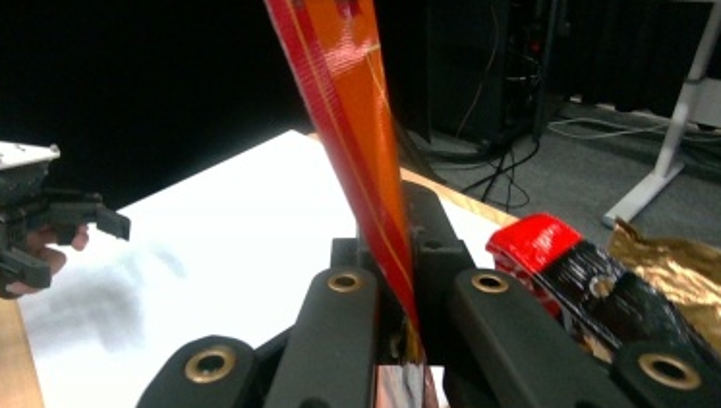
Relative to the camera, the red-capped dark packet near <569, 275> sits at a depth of 20.3 centimetres.
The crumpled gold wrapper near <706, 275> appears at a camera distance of 22.6 centimetres.
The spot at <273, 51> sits 145.6 centimetres from the camera.
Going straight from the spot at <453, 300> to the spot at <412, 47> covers 161.3 centimetres.
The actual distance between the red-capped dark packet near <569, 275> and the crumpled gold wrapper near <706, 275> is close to 8.7 centimetres.
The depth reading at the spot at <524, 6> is 180.2 centimetres.
